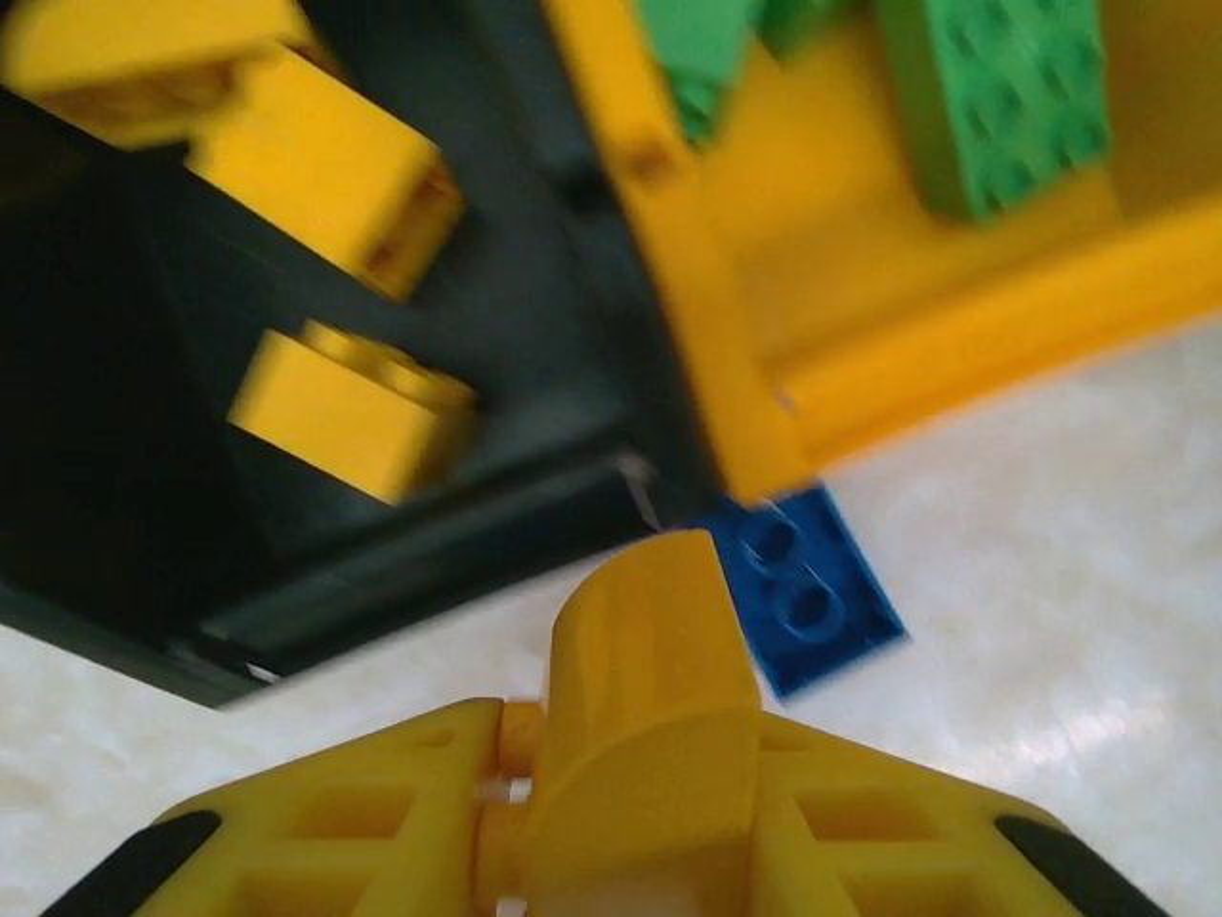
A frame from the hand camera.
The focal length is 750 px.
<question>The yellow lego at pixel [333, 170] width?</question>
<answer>around 3.0 cm</answer>
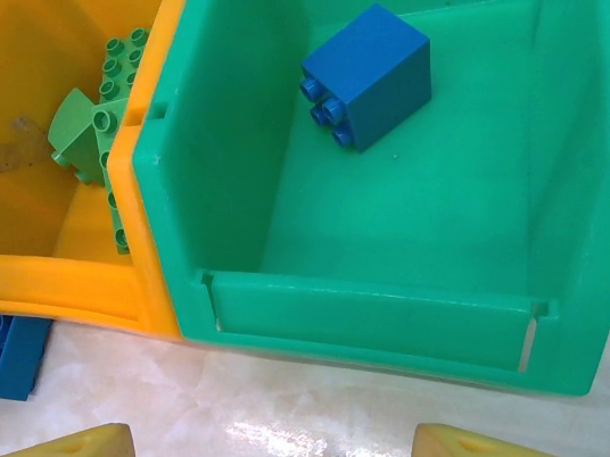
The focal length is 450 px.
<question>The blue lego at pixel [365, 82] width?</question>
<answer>around 5.1 cm</answer>
